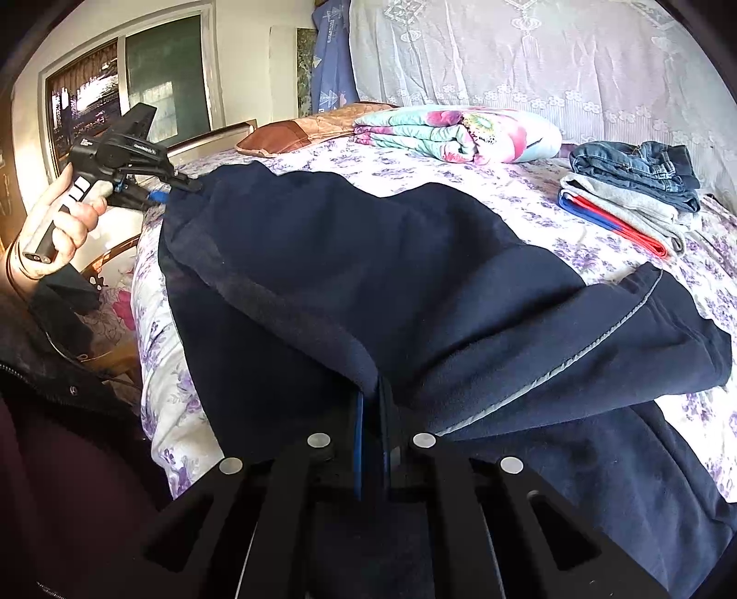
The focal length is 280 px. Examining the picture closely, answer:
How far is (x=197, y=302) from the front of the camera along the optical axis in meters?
0.162

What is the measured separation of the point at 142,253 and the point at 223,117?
153.4cm

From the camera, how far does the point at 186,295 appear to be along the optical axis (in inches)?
6.61

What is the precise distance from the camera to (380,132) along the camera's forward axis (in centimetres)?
62.2

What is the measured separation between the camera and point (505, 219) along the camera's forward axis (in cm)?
29.7

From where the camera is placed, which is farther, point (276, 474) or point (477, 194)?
point (477, 194)

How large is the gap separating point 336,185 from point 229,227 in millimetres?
116

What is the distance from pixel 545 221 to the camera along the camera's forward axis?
0.299m

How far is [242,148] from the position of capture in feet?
2.542

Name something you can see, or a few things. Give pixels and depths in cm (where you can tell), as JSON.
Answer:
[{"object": "window", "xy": [134, 83]}, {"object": "folded floral quilt", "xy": [456, 132], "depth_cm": 45.1}, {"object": "brown pillow", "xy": [295, 132], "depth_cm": 66.4}, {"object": "purple-flowered sheet", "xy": [530, 194], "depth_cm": 37.6}]

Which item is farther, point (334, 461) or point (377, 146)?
point (377, 146)

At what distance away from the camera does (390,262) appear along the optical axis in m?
0.193

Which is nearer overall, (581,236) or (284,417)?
(284,417)

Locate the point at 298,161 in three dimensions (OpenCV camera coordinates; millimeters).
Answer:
(-151, -330, 540)

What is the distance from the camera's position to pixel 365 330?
0.509ft

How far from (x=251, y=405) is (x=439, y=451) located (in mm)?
87

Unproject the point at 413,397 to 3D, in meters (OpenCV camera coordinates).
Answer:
(0.020, 0.037, 0.122)

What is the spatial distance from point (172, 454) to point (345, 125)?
90.3 cm
